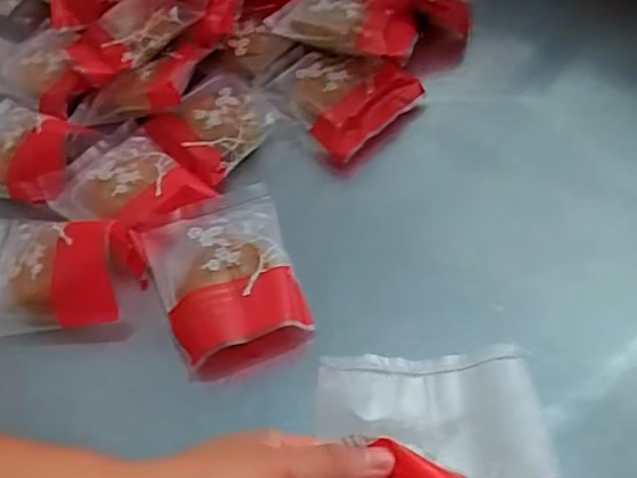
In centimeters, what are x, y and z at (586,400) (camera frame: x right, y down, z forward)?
(17.5, 10.6, 43.6)

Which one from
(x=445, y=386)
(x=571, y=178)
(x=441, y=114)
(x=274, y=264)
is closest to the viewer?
(x=445, y=386)

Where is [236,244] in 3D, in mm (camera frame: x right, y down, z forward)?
(-62, 4, 489)

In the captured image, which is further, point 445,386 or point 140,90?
point 140,90

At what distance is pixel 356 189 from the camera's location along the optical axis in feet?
1.838

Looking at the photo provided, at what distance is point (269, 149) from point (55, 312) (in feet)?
0.746

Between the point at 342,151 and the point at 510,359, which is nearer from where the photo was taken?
the point at 510,359

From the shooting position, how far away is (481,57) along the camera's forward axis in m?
0.783

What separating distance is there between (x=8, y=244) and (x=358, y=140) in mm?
298

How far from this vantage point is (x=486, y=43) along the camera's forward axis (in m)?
0.774

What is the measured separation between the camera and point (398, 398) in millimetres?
346

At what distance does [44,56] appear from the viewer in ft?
2.032

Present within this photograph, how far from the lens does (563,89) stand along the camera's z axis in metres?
0.589

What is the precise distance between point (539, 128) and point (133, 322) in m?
0.370

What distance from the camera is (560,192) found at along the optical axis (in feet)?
1.727

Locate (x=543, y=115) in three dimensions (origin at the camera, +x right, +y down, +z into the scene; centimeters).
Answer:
(19.3, -10.6, 57.1)

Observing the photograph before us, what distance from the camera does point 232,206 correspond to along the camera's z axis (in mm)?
517

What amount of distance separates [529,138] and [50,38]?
0.457 metres

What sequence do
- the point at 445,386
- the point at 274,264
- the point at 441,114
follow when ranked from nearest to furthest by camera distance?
the point at 445,386 → the point at 274,264 → the point at 441,114

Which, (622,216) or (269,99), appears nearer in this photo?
(622,216)

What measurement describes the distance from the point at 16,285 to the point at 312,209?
0.243 metres

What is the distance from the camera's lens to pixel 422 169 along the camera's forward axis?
55.1cm

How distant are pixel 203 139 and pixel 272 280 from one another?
0.507ft
